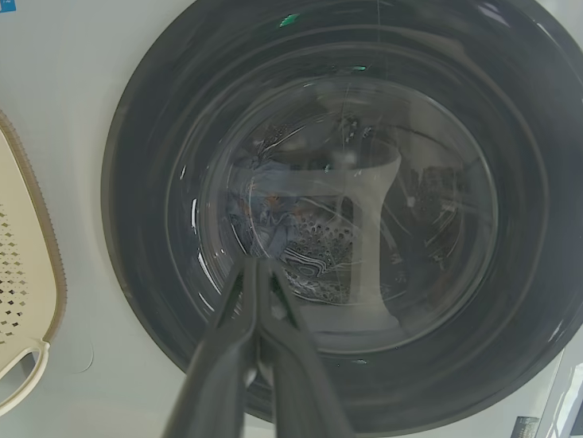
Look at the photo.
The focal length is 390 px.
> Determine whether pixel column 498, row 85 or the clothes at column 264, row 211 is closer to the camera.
pixel column 498, row 85
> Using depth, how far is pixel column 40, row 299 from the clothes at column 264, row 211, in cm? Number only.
26.4
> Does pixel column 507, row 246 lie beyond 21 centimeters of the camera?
yes
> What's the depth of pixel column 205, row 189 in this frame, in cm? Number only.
36.6
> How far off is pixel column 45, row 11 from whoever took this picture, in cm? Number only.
30.0
